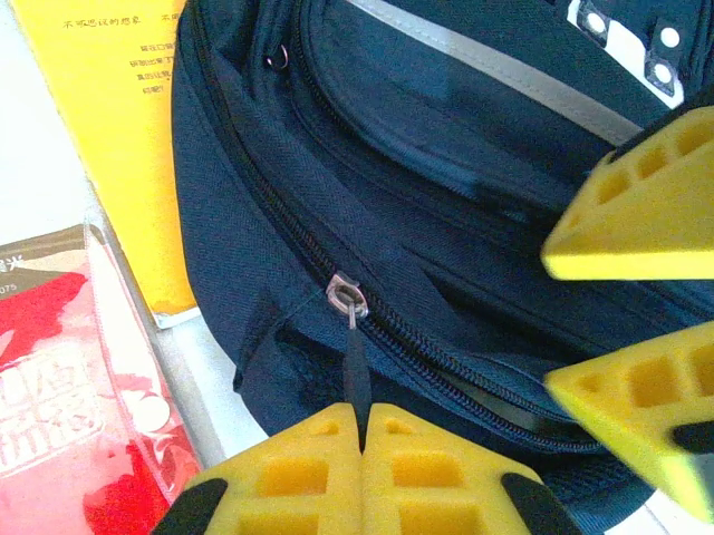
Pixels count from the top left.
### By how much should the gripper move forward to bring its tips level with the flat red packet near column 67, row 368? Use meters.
0.055 metres.

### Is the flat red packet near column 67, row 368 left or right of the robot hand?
I'm going with left.

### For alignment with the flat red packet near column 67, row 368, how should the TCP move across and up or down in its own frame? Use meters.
The gripper should go 0.108 metres to the left and 0.032 metres down.

